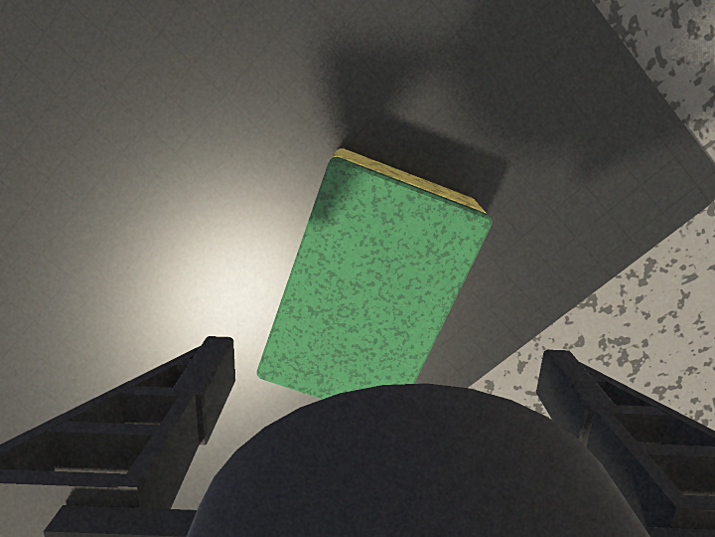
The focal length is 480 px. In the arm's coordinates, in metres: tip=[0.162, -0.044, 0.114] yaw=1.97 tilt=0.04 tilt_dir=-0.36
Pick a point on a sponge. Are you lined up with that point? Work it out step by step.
Sponge: at (370, 279)
Where the gripper would land: (384, 285)
Gap right in the picture ≈ -0.005 m
Gap up in the picture ≈ 0.001 m
Picture right, in the arm's axes = (cos(yaw), sin(yaw)) = (cos(1.97), sin(1.97)) = (-0.389, 0.921)
Picture up, in the arm's axes = (-sin(yaw), cos(yaw)) = (-0.921, -0.389)
Move = gap right × picture right + gap up × picture up = -0.005 × (-0.389, 0.921) + 0.001 × (-0.921, -0.389) = (0.001, -0.005) m
New position = tip + move = (0.162, -0.044) + (0.001, -0.005) = (0.163, -0.049) m
Length of the move = √(0.001² + (-0.005)²) = 0.005 m
Lined up (within 0.02 m)? 0.005 < 0.02, so yes
